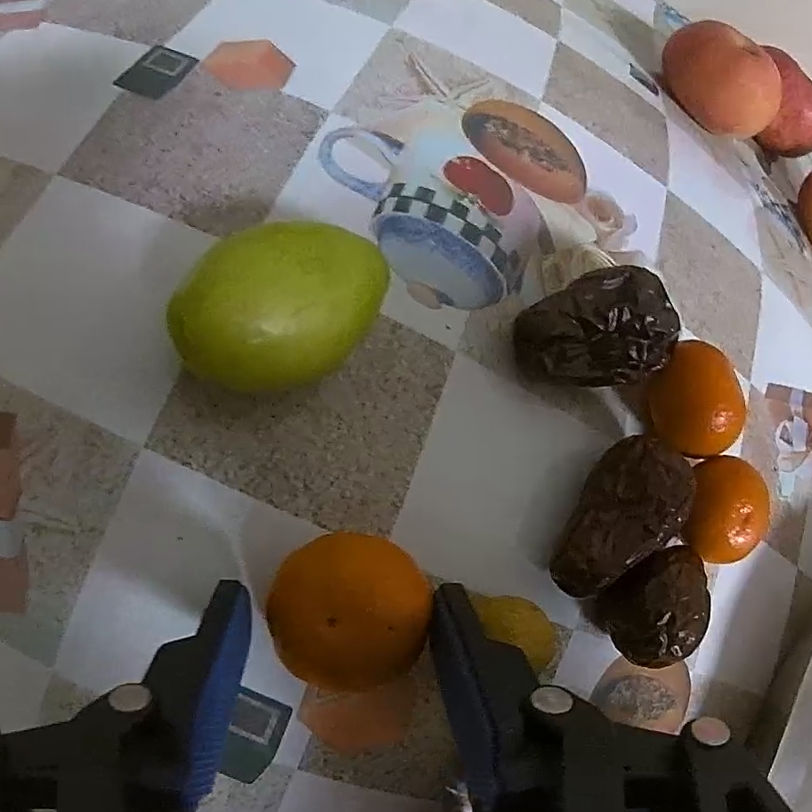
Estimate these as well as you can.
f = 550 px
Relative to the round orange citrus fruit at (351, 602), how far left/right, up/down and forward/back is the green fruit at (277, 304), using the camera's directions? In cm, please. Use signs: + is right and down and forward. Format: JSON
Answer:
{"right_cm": -1, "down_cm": -6, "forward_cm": 0}
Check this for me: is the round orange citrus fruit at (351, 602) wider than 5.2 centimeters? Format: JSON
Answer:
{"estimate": false}
